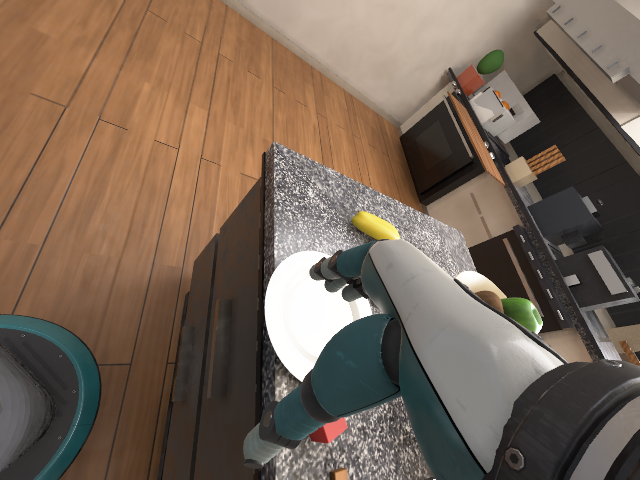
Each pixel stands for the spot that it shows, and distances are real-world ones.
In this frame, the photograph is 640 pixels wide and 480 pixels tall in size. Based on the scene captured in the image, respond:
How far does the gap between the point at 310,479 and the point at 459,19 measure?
4.139m

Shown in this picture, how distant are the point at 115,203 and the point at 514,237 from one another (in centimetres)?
293.1

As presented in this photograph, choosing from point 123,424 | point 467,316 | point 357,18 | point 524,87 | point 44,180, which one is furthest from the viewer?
point 524,87

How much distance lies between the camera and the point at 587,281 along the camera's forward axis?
82.19 inches

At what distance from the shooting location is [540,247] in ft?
7.511

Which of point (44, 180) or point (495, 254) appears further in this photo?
point (495, 254)

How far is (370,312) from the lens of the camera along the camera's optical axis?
691mm

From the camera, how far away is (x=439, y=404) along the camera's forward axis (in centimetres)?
6.7

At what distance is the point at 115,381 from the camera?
1.053 meters

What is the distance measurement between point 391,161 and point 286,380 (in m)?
3.436

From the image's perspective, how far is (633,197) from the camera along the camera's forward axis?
281.5 centimetres

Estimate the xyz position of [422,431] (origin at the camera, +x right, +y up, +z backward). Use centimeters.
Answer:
(2.7, -5.1, -7.2)

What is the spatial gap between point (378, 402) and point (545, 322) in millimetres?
2725

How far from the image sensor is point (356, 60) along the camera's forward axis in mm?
3322

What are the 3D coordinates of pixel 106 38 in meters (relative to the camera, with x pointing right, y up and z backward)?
(-1.321, 1.247, -1.693)

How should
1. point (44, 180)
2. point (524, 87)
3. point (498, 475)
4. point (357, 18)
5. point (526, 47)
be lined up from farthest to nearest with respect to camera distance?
point (524, 87)
point (526, 47)
point (357, 18)
point (44, 180)
point (498, 475)

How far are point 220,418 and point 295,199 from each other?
1.874 feet

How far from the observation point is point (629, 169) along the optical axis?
9.466 ft

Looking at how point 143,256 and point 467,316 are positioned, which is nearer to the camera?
point 467,316

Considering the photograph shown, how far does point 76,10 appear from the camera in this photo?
64.89 inches

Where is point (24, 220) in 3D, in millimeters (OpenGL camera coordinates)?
(-1179, 78, -1092)

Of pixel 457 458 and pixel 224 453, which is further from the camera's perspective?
pixel 224 453

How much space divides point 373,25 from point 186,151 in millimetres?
2650
